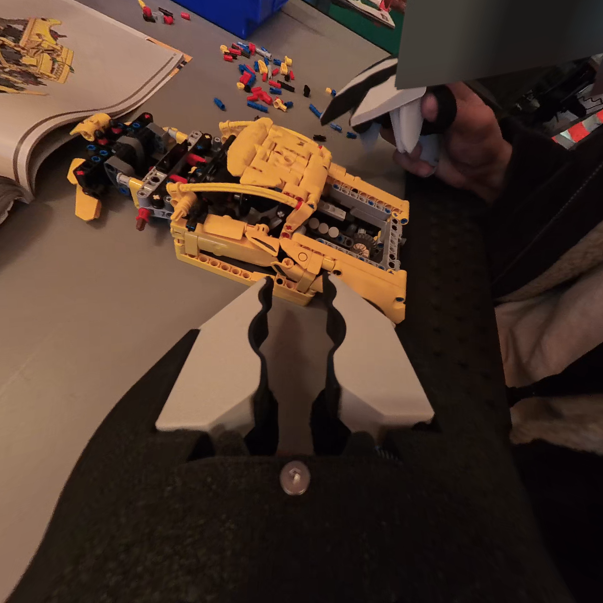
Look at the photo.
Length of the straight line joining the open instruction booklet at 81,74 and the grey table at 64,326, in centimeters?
It's about 24.4 cm.

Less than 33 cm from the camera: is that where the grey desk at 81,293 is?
Yep.

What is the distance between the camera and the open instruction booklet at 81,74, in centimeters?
22.9 cm or so.

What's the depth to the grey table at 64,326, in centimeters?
Estimated at 14.4 cm.

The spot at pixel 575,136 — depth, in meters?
1.469 m from the camera.

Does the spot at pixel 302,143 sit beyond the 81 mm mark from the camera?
Yep.

